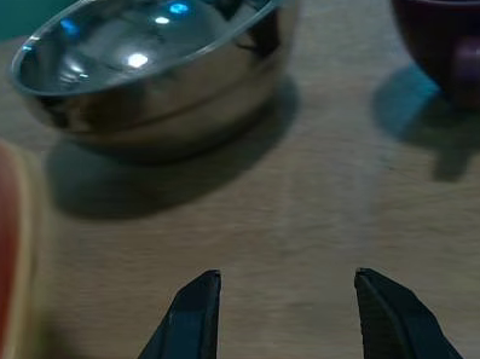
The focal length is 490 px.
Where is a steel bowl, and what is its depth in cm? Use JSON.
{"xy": [157, 46], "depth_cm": 33.9}
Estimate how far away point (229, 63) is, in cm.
23.9
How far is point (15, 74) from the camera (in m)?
0.280
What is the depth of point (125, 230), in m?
0.271
